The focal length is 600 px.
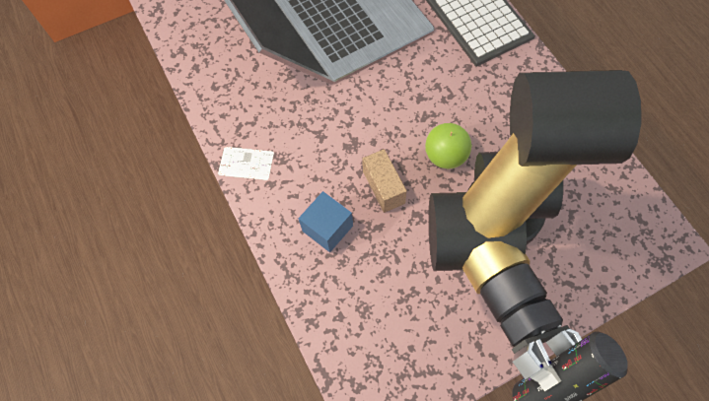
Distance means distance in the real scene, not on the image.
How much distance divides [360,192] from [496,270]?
13.97 inches

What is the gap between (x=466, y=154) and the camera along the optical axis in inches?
38.38

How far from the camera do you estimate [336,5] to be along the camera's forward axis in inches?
45.26

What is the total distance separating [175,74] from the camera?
3.652 feet

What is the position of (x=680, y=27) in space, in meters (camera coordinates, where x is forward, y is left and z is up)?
(1.937, -1.073, 0.571)

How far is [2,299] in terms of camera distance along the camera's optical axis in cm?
165.7

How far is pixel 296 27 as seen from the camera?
1.132m

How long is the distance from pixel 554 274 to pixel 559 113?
1.390 feet

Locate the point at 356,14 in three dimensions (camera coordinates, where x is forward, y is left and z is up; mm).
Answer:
(1140, -4, 353)

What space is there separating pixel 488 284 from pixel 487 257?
3.1 centimetres

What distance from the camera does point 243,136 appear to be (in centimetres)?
105.7

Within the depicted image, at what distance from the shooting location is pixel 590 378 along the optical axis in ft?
2.064

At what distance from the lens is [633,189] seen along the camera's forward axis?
993 millimetres

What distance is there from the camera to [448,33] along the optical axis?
1.131 meters

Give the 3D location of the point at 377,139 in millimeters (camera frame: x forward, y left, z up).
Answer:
(1046, -39, 106)

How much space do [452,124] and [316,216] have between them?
10.58 inches

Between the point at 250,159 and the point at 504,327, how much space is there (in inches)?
21.07
